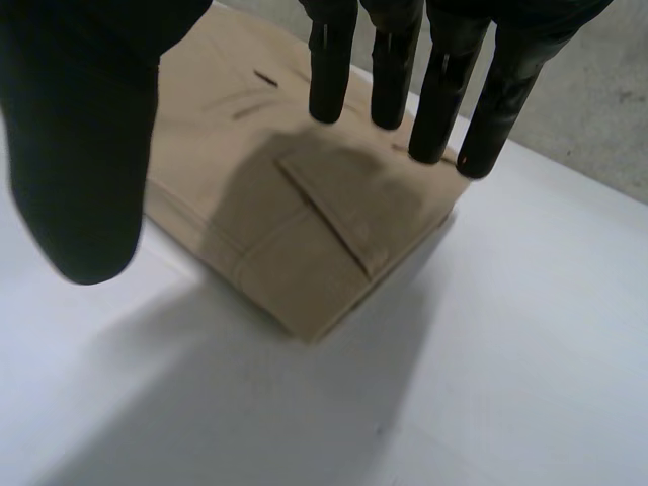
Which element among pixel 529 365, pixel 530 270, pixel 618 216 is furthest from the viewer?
pixel 618 216

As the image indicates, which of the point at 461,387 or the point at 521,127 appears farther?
the point at 521,127

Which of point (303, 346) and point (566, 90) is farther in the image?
point (566, 90)

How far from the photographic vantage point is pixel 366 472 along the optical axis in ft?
0.412

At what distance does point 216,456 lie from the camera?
11.5cm

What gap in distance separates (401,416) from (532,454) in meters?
0.056

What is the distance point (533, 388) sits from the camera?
181 mm

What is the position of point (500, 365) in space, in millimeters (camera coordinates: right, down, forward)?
(84, 59, 186)

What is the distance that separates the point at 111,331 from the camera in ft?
0.448

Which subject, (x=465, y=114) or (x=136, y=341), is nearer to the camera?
(x=136, y=341)

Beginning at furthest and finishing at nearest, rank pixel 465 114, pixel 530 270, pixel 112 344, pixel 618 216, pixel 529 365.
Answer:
pixel 465 114, pixel 618 216, pixel 530 270, pixel 529 365, pixel 112 344

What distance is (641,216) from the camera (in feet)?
1.580

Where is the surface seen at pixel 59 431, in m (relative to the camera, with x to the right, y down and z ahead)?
(-0.072, 0.053, 0.110)

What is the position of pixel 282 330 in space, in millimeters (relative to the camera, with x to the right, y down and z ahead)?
(-15, 36, 159)

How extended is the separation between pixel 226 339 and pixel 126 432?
4.4cm

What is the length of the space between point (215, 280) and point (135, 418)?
0.061 metres

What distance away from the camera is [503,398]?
17.0 centimetres

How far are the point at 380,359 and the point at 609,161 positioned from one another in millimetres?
548

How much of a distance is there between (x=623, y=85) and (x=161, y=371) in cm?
61.8

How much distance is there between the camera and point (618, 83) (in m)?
0.501

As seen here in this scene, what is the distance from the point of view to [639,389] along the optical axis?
0.207 metres

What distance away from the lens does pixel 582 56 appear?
505 millimetres

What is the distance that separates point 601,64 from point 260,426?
23.59 inches
